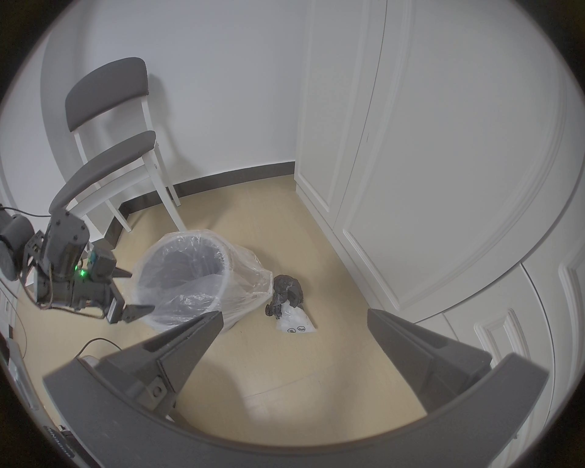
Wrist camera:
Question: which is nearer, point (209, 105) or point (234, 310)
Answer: point (234, 310)

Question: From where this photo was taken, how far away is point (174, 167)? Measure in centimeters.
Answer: 69.5 cm

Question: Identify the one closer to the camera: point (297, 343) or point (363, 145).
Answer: point (363, 145)

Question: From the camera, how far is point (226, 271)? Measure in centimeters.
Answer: 29.2 cm

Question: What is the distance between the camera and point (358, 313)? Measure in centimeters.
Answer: 47.0 cm

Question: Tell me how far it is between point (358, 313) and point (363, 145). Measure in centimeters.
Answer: 50.3 cm

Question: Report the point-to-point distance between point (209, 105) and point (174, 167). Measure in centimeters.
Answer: 37.4 cm

